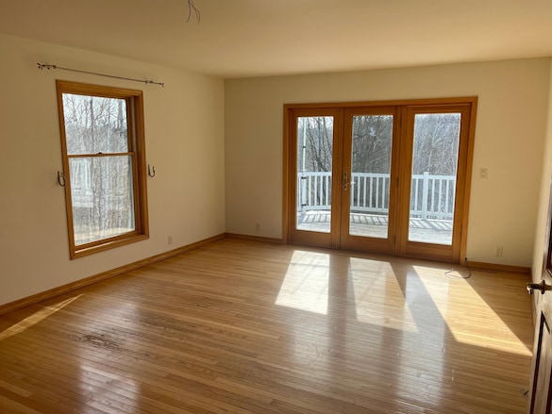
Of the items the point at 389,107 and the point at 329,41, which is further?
the point at 389,107

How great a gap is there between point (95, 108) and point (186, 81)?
1438mm

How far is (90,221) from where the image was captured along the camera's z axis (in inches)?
177

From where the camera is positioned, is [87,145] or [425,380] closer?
[425,380]

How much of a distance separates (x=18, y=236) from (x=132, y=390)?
80.3 inches

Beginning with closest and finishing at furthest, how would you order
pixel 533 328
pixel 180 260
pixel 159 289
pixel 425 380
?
pixel 425 380
pixel 533 328
pixel 159 289
pixel 180 260

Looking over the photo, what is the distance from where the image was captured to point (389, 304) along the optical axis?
154 inches

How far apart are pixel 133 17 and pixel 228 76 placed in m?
3.03

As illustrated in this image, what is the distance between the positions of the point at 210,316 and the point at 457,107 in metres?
3.73

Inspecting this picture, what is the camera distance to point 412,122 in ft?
17.3

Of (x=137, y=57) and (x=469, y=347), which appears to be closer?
(x=469, y=347)

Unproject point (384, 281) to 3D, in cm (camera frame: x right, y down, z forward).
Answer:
(118, 81, 456)

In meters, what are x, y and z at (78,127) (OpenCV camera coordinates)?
(-2.03, -0.81, 4.29)

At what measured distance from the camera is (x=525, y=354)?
9.87 feet

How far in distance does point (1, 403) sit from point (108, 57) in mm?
3399

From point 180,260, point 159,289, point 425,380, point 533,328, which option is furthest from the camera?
point 180,260

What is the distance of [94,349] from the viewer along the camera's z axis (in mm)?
3032

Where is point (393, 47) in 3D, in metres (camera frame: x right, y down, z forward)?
(1.11, -1.51, 4.01)

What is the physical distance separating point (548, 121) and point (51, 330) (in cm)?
493

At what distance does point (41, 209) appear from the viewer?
3875 mm

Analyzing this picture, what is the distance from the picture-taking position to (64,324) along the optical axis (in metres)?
3.43

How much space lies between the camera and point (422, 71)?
5.07 m

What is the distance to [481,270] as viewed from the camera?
16.5 feet
